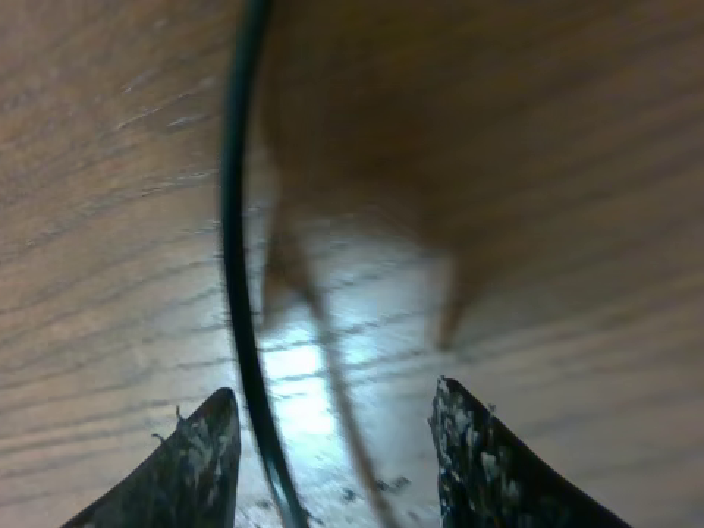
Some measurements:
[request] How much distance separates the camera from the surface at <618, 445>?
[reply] About 0.117 m.
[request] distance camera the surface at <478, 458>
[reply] About 0.075 m.
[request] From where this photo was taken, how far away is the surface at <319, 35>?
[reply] About 0.084 m.
